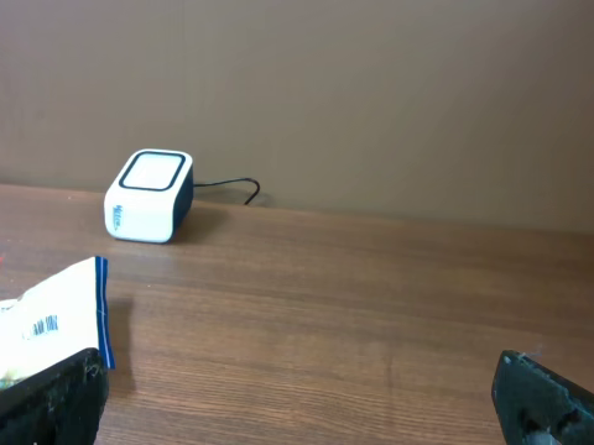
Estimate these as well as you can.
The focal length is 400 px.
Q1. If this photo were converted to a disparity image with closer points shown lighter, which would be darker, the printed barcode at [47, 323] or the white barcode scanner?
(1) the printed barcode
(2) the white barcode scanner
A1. 2

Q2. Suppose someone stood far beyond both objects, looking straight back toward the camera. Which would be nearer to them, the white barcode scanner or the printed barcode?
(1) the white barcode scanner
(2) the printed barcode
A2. 1

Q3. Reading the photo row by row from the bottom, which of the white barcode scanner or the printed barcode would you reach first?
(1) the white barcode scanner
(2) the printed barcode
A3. 2

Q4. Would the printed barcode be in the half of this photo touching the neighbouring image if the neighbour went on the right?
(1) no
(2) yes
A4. 1

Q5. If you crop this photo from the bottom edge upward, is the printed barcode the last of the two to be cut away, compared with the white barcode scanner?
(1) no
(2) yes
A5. 1

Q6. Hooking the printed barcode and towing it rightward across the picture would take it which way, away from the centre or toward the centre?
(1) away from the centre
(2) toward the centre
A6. 2

